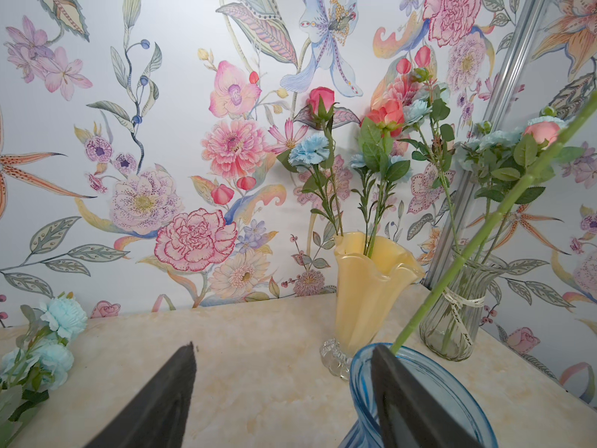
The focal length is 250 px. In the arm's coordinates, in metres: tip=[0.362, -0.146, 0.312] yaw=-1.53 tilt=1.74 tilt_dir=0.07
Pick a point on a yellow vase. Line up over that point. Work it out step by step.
Yellow vase: pixel (366, 294)
Going straight down, the gripper lands: below the image
Error right in the image ≈ 0.147 m
Error up in the image ≈ 0.255 m
Image right, in the arm's axes = (cos(yaw), sin(yaw)) = (cos(-1.53), sin(-1.53)) = (0.041, -0.999)
Image up, in the arm's axes = (-sin(yaw), cos(yaw)) = (0.999, 0.041)
Move = error right * image right + error up * image up = 0.147 * (0.041, -0.999) + 0.255 * (0.999, 0.041) = (0.261, -0.136) m
New position = tip + move = (0.362, -0.146) + (0.261, -0.136) = (0.623, -0.282) m
Length of the move = sqrt(0.261^2 + (-0.136)^2) = 0.294 m
Lined up before the move (within 0.02 m)? 0.294 >= 0.02, so no
